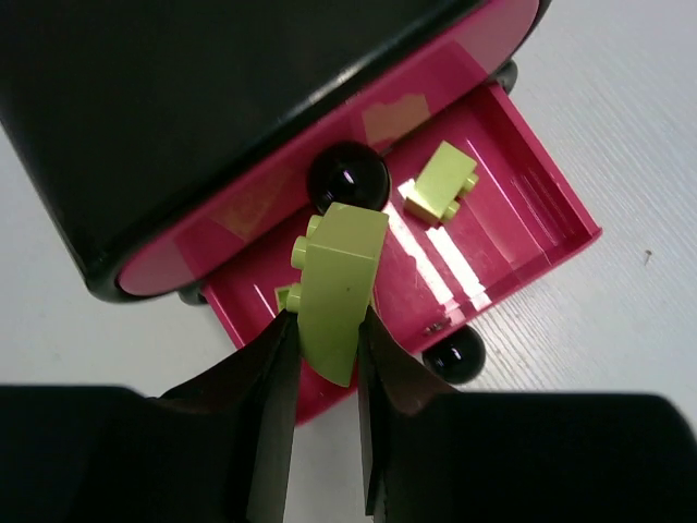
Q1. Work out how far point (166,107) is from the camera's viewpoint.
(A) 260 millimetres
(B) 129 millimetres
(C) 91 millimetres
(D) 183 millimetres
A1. (B)

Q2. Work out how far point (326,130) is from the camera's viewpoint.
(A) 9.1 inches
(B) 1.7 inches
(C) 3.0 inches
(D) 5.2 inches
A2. (D)

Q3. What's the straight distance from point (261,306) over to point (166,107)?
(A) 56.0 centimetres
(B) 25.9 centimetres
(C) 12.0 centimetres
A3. (C)

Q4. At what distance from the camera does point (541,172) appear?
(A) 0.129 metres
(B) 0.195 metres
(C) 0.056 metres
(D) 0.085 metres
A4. (B)

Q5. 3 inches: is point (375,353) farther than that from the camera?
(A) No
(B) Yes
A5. (B)

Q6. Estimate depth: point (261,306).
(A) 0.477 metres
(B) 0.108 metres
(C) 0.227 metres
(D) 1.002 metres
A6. (C)

